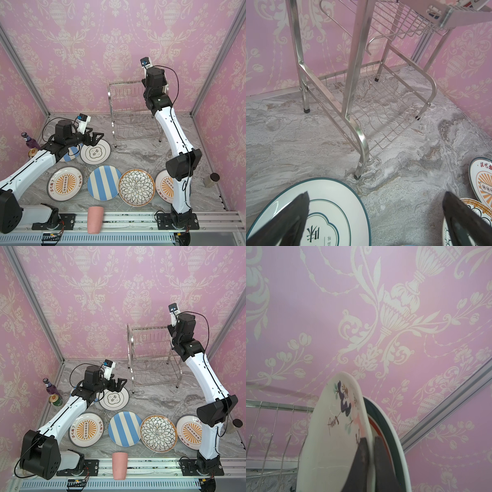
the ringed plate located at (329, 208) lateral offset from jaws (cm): left by 9
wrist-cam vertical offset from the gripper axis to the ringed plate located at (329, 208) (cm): down by 19
